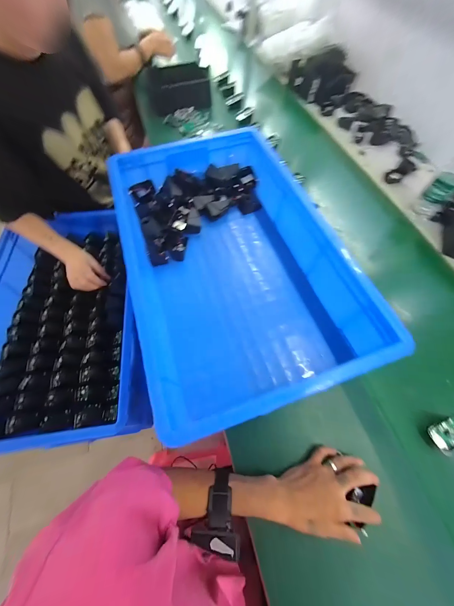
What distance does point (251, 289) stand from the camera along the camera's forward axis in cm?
53.8

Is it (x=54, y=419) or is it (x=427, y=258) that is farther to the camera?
(x=427, y=258)

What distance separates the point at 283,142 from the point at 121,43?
0.847 meters

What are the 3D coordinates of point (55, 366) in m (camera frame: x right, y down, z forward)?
(-0.447, 0.164, 0.573)

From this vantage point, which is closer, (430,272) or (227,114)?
(430,272)

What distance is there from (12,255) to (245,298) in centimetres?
71.6

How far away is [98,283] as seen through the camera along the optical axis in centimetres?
59.8

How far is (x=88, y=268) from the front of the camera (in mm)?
583

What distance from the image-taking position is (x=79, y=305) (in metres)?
0.630

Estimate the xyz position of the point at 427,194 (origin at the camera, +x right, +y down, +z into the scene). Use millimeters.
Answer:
(560, -303, 615)

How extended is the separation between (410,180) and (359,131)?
13.17 inches

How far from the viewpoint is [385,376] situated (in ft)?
1.393

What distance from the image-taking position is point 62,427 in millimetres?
499

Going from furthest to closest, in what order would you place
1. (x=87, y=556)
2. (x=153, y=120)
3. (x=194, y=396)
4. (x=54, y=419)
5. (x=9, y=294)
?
(x=153, y=120) → (x=9, y=294) → (x=54, y=419) → (x=194, y=396) → (x=87, y=556)

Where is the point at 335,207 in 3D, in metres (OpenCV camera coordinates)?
(0.408, -0.361, 0.828)

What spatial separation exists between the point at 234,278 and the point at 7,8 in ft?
1.993

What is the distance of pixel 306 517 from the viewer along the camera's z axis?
12.52 inches

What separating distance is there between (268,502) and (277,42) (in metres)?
1.693

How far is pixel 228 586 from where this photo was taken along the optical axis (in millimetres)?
331

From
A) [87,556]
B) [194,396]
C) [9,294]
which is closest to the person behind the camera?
[87,556]

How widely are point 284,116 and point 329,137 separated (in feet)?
1.294

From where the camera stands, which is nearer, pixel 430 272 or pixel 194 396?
pixel 194 396

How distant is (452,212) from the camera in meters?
0.653
